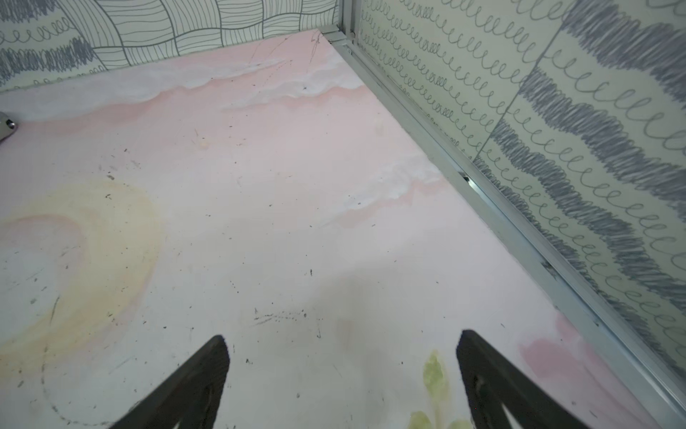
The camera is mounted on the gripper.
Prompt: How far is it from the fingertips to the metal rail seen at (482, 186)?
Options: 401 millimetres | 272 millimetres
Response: 272 millimetres

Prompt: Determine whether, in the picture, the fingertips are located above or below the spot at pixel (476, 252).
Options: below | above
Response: below

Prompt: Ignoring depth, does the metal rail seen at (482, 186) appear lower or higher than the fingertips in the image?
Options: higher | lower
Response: higher

